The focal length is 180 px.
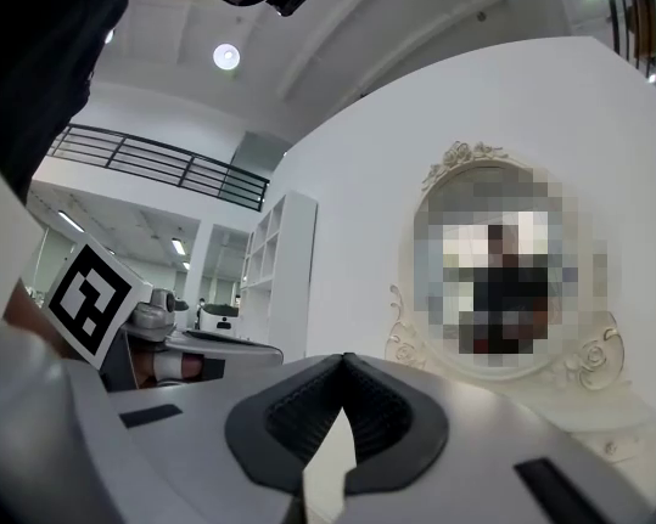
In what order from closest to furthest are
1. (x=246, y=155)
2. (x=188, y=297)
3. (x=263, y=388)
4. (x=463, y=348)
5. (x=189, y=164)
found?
(x=263, y=388) → (x=463, y=348) → (x=188, y=297) → (x=189, y=164) → (x=246, y=155)

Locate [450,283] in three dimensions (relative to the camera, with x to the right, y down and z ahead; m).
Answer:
(0.352, 0.063, 0.459)

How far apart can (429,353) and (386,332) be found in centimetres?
17.1

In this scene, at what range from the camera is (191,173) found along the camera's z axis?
2.744 meters

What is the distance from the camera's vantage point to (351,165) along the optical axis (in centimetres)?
106.6

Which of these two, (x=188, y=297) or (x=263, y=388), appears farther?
(x=188, y=297)

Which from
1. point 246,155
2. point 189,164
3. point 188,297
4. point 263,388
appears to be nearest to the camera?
point 263,388

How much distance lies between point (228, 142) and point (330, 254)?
416.3 cm

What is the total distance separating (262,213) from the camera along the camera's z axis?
3221 millimetres

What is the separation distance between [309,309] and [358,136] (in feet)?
3.866

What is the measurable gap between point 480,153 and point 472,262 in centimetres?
33.6

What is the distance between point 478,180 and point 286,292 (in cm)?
105.0

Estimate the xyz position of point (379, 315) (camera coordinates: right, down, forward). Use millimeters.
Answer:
(185, 196, 637)

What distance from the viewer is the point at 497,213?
1.247ft

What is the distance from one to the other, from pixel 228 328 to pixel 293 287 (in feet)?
4.606

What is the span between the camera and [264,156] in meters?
4.092

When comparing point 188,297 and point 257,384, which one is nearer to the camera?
point 257,384

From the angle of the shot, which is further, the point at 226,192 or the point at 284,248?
the point at 226,192

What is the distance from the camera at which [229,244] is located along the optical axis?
12.371 ft

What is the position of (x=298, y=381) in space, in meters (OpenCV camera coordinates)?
(-0.013, 0.052, 0.071)

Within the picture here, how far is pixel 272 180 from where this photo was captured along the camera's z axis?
329.8 centimetres

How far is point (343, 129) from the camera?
1.322 metres

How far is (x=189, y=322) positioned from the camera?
72.16 inches
